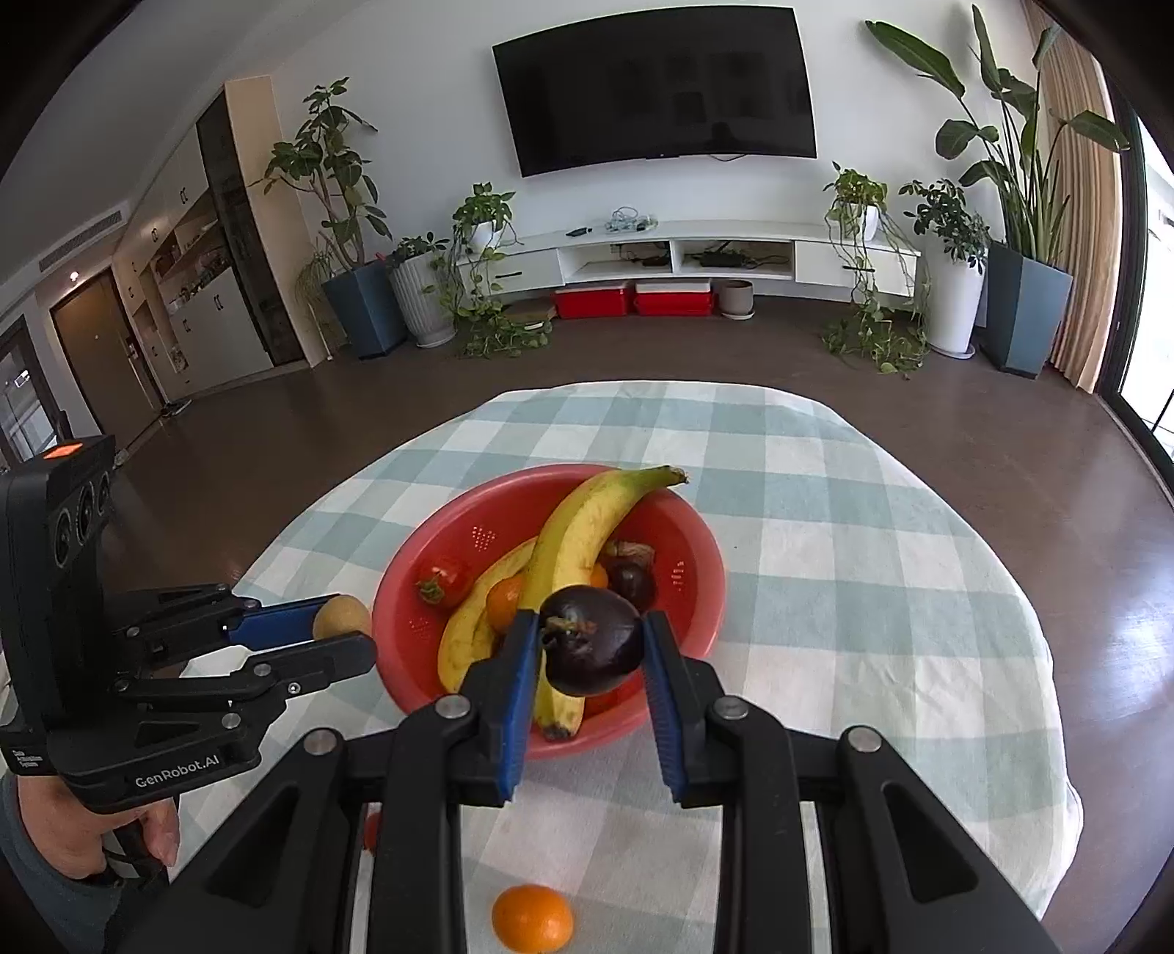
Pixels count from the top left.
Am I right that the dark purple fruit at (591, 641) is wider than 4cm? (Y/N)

N.

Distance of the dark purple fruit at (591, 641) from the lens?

Maybe 108mm.

